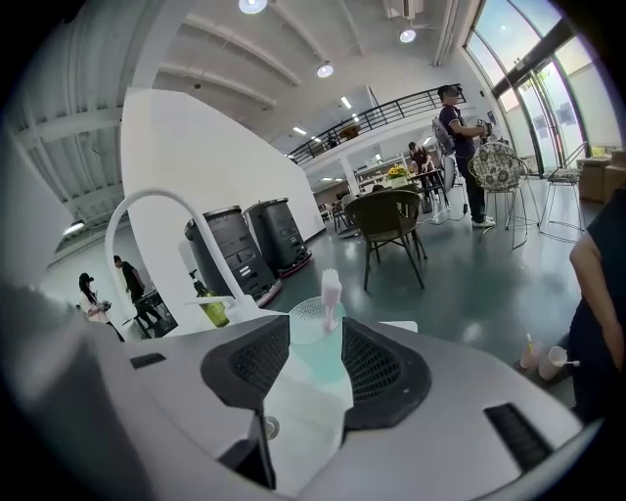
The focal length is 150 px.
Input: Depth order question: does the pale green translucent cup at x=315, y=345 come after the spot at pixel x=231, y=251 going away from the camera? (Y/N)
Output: N
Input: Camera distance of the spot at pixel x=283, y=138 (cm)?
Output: Depth: 626.4 centimeters.
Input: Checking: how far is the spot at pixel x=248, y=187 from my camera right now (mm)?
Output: Roughly 2267 millimeters.
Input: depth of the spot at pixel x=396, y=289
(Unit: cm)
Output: 95.3 centimeters.
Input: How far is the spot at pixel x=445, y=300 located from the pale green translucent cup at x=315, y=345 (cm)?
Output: Around 93.4 centimeters.
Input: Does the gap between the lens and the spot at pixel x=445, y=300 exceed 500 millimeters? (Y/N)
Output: Y
